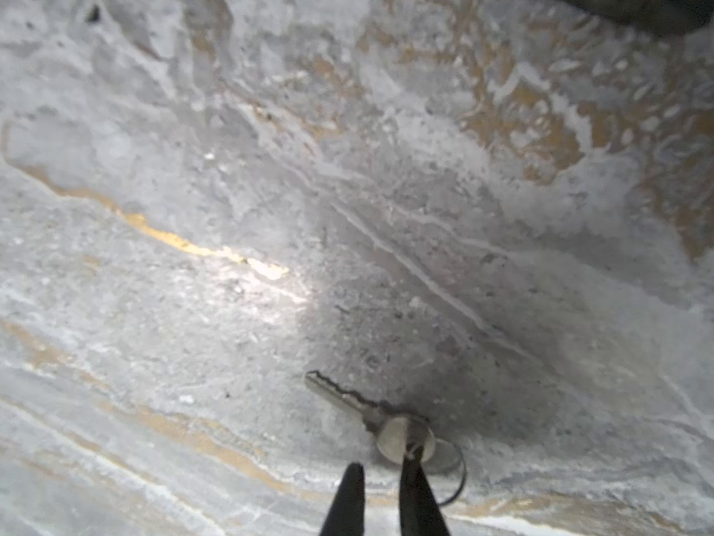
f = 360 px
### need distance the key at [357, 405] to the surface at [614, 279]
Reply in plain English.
roughly 2.8 inches

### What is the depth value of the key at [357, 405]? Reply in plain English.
About 3.9 inches from the camera.

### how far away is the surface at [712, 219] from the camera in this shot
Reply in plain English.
Looks like 2.9 inches.

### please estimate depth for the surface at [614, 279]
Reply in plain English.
About 3.1 inches.

